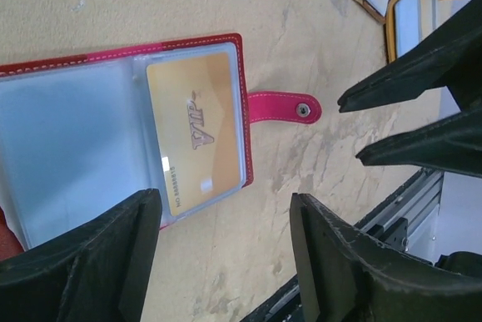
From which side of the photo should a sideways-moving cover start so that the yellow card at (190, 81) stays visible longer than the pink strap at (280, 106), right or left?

right

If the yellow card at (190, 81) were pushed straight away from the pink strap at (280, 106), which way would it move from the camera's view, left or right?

left

